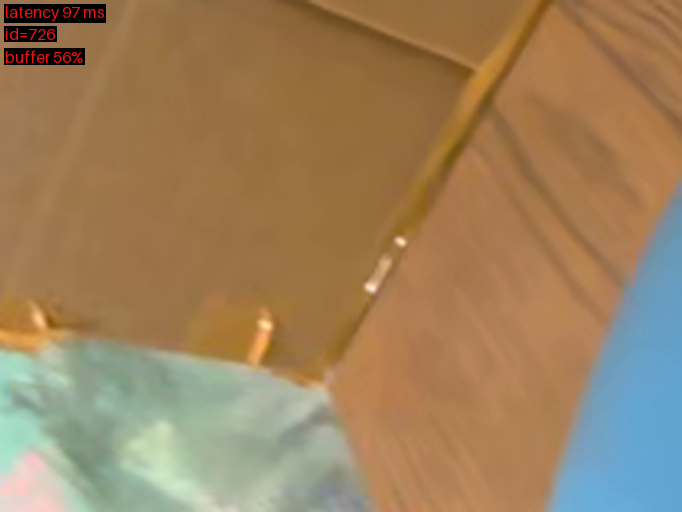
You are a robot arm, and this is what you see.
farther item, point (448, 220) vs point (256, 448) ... point (256, 448)
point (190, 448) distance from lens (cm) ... 67
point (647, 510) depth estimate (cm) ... 6
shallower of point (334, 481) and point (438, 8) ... point (438, 8)
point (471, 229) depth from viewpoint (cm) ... 54
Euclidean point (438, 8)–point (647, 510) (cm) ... 49
